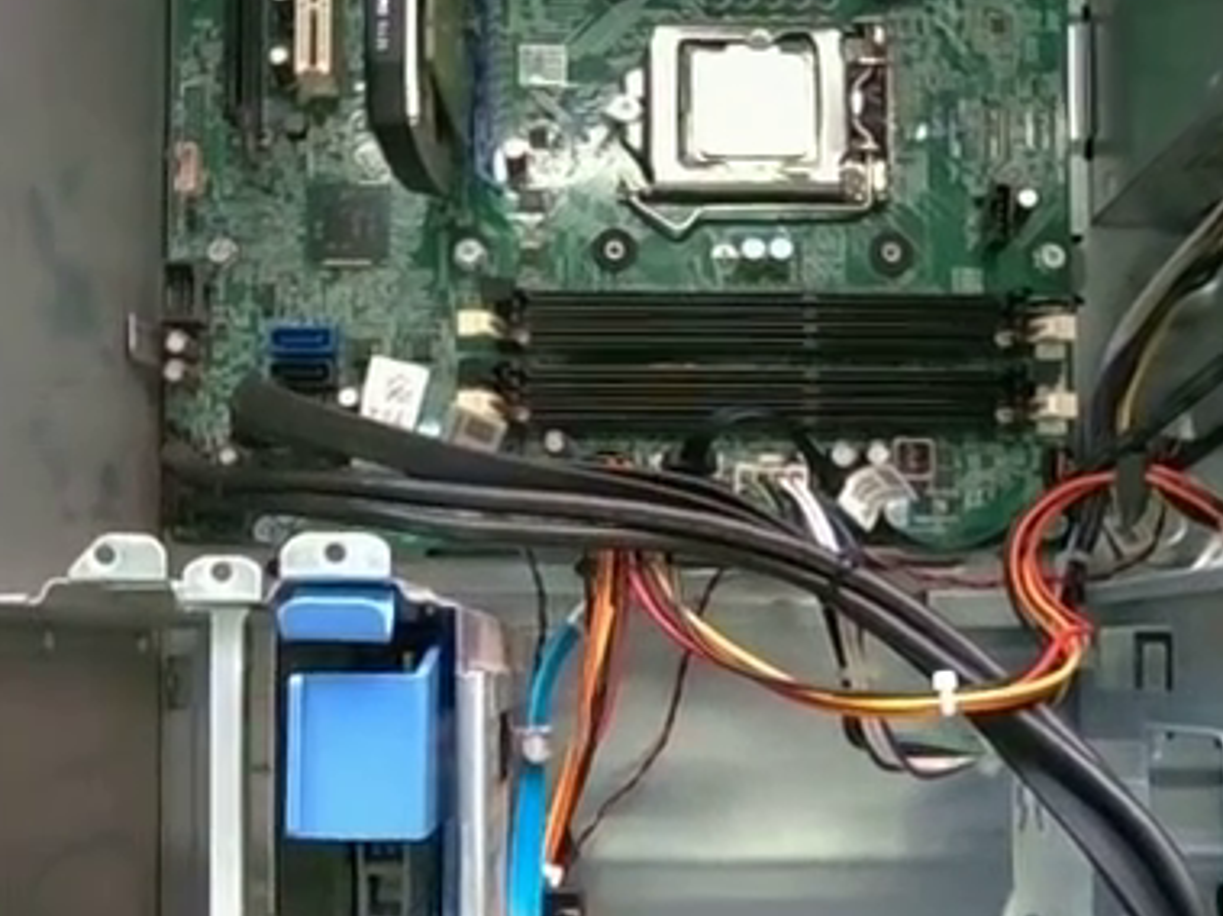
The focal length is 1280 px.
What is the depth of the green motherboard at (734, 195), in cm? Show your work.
Physical size ≈ 24.2 cm
Edge pixels: (169, 195), (1066, 195)
Size in the image = 1066 - 169 = 897 px
Distance from the camera = focal length × physical size / size in the image = 1280 × 24.2 / 897 = 34.5 cm
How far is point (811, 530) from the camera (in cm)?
29.9
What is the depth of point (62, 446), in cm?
28.3
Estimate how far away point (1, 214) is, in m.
0.254
